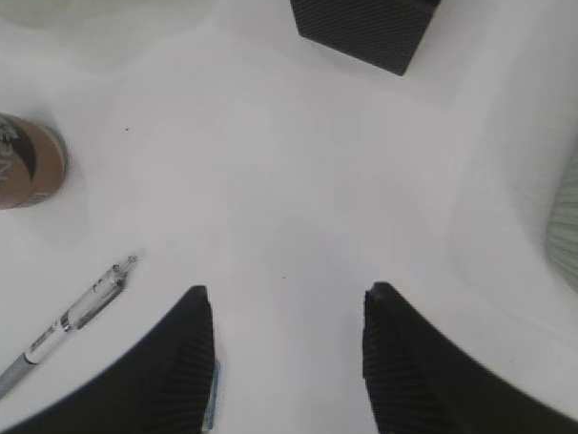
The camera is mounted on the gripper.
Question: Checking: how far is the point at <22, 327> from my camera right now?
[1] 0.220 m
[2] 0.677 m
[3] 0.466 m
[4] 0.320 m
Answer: [4]

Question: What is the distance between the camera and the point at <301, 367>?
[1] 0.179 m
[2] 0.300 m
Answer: [2]

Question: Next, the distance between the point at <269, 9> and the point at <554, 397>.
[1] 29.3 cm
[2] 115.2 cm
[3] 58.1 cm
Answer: [1]

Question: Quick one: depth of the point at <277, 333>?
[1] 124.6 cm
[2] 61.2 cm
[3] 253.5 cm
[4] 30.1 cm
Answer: [4]

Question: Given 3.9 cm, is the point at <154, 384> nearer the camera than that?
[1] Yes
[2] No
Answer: [2]

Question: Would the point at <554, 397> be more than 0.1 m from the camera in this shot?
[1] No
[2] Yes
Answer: [2]

